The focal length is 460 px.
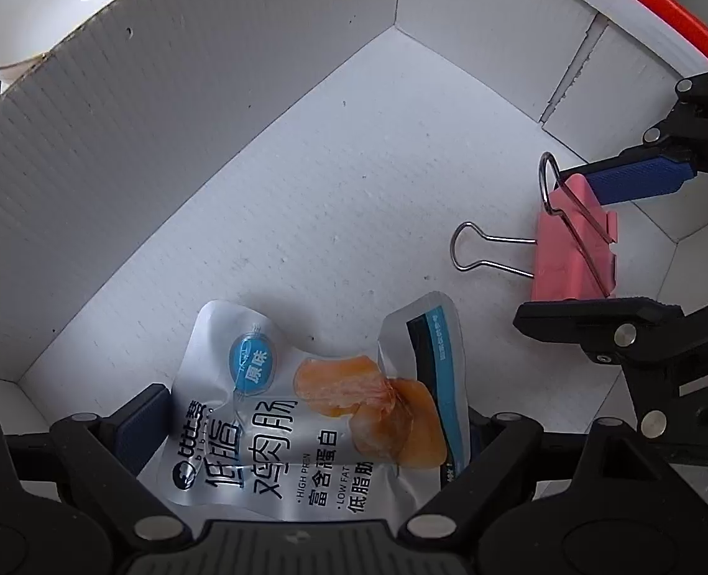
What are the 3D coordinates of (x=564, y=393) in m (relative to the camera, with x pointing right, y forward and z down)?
(0.090, 0.179, 0.044)

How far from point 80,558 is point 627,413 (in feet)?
0.659

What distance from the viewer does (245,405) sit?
12.9 centimetres

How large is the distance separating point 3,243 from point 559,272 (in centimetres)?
18.7

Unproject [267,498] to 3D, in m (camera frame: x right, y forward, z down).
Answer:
(-0.023, 0.119, 0.059)

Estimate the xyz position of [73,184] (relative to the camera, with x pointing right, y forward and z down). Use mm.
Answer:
(-92, 131, -34)

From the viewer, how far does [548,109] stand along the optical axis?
20.6 centimetres

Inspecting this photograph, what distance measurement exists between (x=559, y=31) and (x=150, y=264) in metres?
0.205

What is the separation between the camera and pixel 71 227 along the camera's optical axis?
143 millimetres

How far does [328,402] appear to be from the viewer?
127 millimetres

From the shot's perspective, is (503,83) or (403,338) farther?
(503,83)

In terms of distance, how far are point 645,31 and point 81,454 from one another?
0.710ft

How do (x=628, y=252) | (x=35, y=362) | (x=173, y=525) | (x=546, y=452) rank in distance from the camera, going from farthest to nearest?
1. (x=628, y=252)
2. (x=35, y=362)
3. (x=546, y=452)
4. (x=173, y=525)

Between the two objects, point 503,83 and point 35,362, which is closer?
point 35,362

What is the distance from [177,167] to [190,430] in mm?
105

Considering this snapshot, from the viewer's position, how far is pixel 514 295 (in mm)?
191

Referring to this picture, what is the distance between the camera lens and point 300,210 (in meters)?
0.198

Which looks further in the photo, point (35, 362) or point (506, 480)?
point (35, 362)

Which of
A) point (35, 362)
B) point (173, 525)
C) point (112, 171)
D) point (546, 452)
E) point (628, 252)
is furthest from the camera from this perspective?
point (628, 252)

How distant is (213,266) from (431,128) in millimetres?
121

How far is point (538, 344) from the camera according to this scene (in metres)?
0.185

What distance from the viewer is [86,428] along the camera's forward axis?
8.3cm

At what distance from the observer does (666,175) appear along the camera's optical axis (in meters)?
0.129
